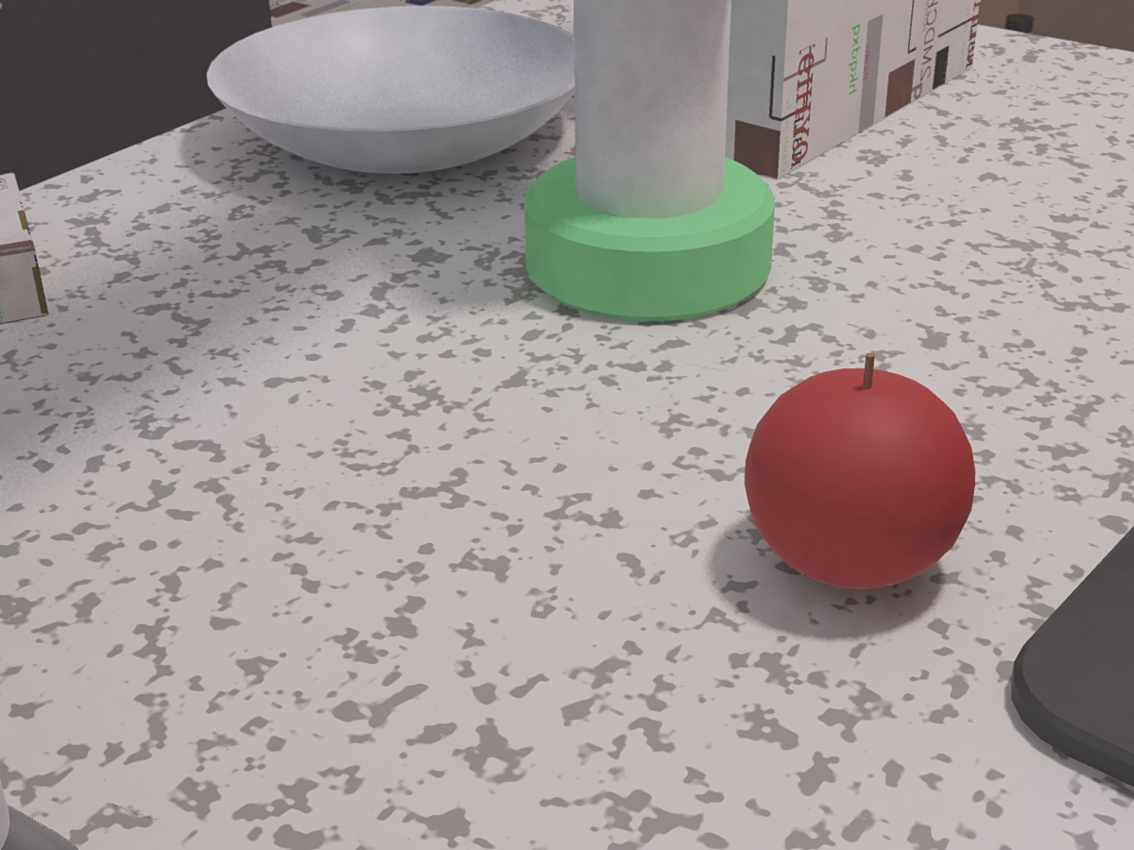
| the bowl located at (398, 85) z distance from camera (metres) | 0.814 |
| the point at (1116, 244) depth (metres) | 0.659 |
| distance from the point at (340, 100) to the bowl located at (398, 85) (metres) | 0.032 |
